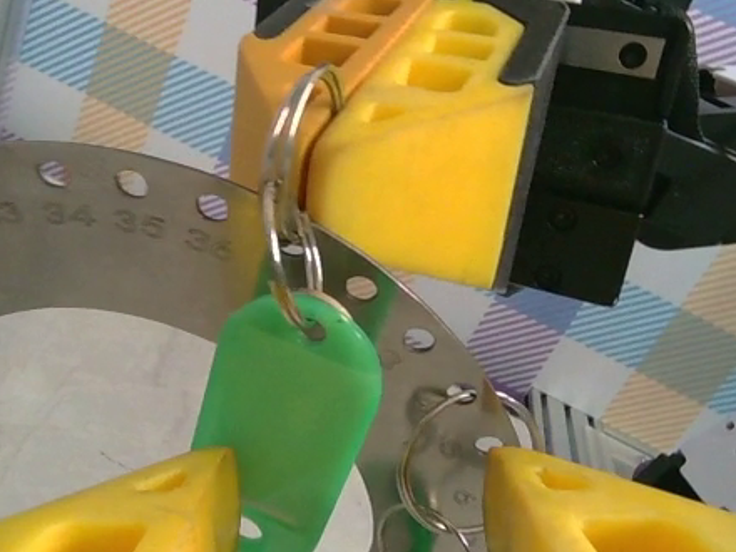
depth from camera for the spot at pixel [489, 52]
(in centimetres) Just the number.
11.0
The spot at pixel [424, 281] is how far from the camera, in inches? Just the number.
29.4
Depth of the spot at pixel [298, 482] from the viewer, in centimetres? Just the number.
9.7
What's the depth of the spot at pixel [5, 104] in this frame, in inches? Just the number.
30.2
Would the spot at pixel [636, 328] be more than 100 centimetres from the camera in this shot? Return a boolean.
False
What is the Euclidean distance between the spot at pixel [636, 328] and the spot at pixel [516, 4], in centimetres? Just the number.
66.3
